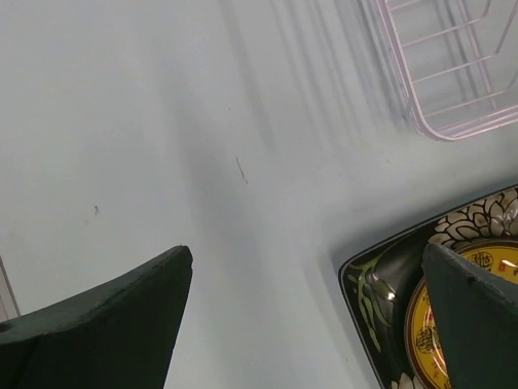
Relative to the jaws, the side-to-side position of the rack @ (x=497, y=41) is 16.1 cm right.
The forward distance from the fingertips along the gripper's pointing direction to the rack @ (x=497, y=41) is 24.0 cm.
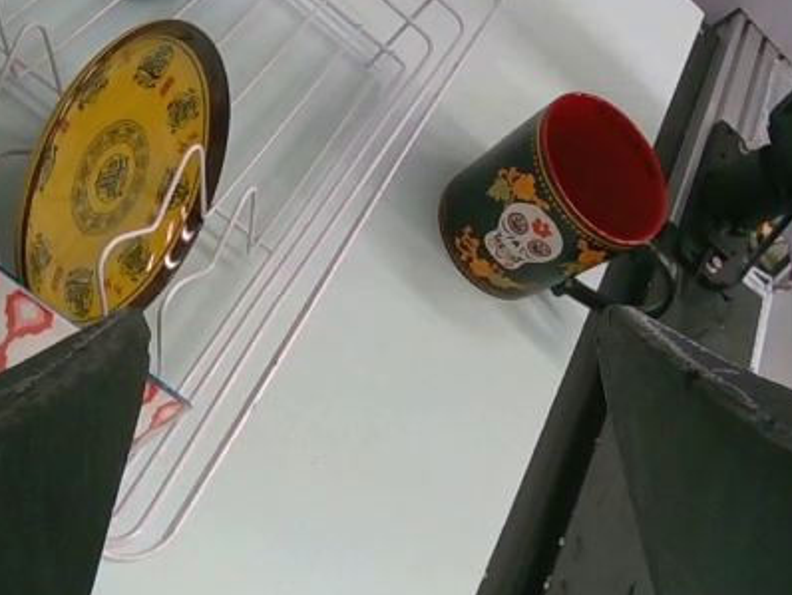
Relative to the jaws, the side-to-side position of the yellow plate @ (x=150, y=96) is 10.6 cm left.
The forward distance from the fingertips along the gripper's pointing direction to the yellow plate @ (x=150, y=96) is 20.1 cm.
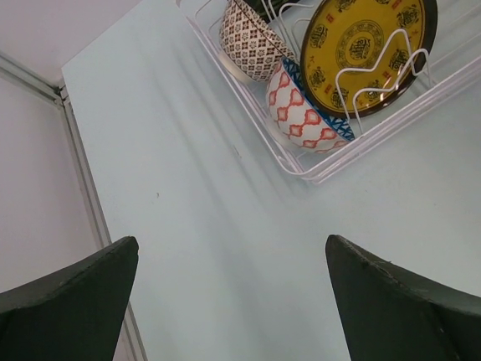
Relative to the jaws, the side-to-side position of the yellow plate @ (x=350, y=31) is 12.4 cm right.
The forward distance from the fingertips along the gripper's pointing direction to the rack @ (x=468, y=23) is 32.2 cm.
